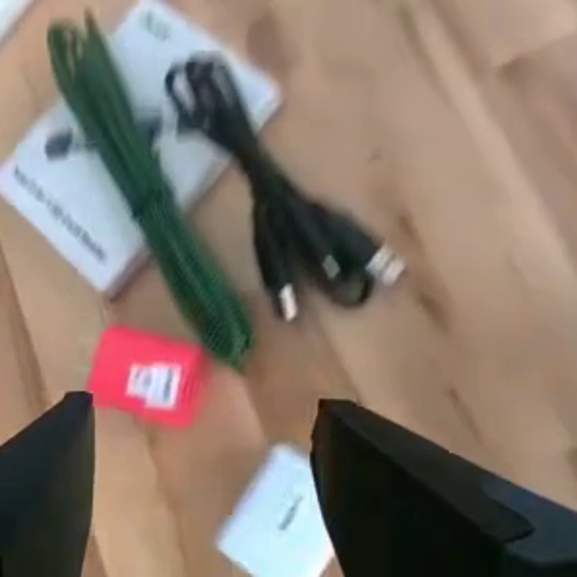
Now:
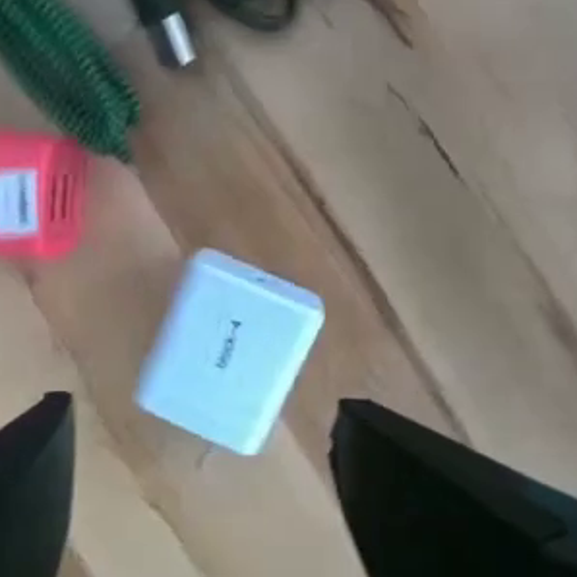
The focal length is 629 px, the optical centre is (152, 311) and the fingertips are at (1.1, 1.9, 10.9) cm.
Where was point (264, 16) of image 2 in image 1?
[347, 298]
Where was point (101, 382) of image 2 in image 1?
[188, 525]
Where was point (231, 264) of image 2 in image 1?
[301, 456]
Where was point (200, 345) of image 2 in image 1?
[270, 510]
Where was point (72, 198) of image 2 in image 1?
[196, 389]
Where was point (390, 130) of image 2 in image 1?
[426, 387]
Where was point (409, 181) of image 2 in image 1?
[437, 425]
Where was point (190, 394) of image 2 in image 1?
[256, 545]
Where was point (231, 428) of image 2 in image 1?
out of view
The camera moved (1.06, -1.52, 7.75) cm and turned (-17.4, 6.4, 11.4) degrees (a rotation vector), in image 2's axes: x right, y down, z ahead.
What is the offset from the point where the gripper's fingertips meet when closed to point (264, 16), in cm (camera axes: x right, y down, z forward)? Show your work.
In image 1: (347, 298)
Lens distortion: small
With the camera's turn undone = (347, 298) rotated by (17.4, -6.4, -11.4) degrees = (256, 70)
Disparity in y = 70 − 16 = 54 px
Pixels from centre = 70 − 311 = -241 px
Depth = (focal length × move down − pixels from centre × move ahead) / disparity = (629 × (-1.52) − (-241) × 7.75) / 54 = (-956.08 − (-1867.75)) / 54 = 911.67 / 54 = 16.9 cm
Right of the camera = (x − centre x) × depth / focal length = (264 − 152) × 16.9 / 629 = 3.0 cm
Down from the camera = (y − centre y) × depth / focal length = (16 − 311) × 16.9 / 629 = -7.9 cm
Offset = (right, down, depth) − fingertips = (3.0, -7.9, 16.9) − (1.1, 1.9, 10.9) = (1.9, -9.8, 6.0) cm
If I closed now, would that point be between the fingertips? no
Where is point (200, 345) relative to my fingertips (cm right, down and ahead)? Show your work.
In image 1: (270, 510)
Lens distortion: small
With the camera's turn undone = (270, 510) rotated by (17.4, -6.4, -11.4) degrees = (211, 294)
Disparity in y = 294 − 345 = -51 px
Pixels from centre = 294 − 311 = -17 px
Depth = (focal length × move down − pixels from centre × move ahead) / disparity = (629 × (-1.52) − (-17) × 7.75) / (-51) = (-956.08 − (-131.75)) / (-51) = -824.33 / (-51) = 16.2 cm
Right of the camera = (x − centre x) × depth / focal length = (200 − 152) × 16.2 / 629 = 1.2 cm
Down from the camera = (y − centre y) × depth / focal length = (345 − 311) × 16.2 / 629 = 0.9 cm
Offset = (right, down, depth) − fingertips = (1.2, 0.9, 16.2) − (1.1, 1.9, 10.9) = (0.1, -1.0, 5.3) cm
If I closed now, would that point be between the fingertips? no
